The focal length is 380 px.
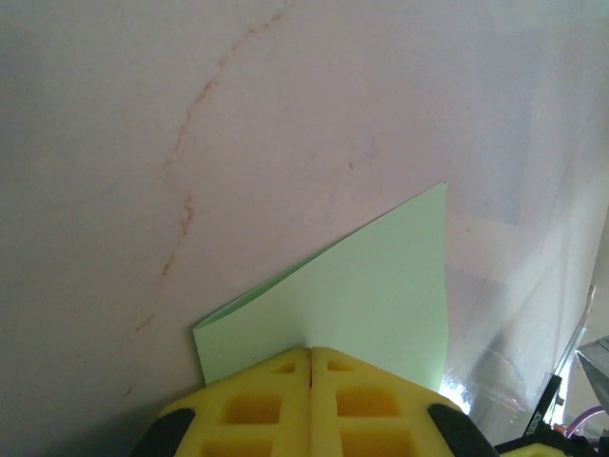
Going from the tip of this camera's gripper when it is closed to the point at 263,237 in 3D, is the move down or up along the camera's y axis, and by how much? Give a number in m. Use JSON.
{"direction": "up", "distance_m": 0.033}

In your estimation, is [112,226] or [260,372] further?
[260,372]

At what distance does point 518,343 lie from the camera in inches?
10.75

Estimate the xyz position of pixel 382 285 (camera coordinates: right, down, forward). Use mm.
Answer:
(23, 17, 114)

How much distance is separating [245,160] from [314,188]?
0.020 metres

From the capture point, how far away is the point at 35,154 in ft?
0.152

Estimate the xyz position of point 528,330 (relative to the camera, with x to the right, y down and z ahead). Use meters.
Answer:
(0.176, 0.081, 0.292)

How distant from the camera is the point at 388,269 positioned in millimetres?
115

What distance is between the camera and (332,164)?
8.6cm

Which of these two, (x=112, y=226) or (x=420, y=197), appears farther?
(x=420, y=197)

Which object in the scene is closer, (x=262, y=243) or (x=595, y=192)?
(x=262, y=243)

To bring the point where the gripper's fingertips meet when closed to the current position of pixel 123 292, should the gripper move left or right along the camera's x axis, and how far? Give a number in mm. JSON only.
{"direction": "left", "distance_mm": 30}

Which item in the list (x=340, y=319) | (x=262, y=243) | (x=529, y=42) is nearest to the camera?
(x=262, y=243)

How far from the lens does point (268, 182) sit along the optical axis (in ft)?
0.242

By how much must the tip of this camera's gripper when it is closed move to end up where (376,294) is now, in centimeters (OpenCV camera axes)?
(2.0, -1.5, 1.9)

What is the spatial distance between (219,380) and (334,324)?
3.6 centimetres

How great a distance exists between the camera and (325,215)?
0.088m

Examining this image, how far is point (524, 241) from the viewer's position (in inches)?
8.77

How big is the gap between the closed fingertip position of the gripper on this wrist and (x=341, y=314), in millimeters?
16

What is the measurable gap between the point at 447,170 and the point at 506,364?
0.201 m

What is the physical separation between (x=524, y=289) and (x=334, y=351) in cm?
21.7

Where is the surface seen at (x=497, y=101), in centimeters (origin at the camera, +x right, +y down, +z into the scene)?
(7.6, -5.0, 14.6)

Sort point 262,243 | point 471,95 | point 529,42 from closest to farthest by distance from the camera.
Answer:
point 262,243 → point 471,95 → point 529,42

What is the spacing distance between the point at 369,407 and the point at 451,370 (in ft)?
0.411

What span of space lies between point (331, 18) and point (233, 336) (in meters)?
0.068

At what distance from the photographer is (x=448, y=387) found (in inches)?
7.14

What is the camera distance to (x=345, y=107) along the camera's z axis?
0.085 meters
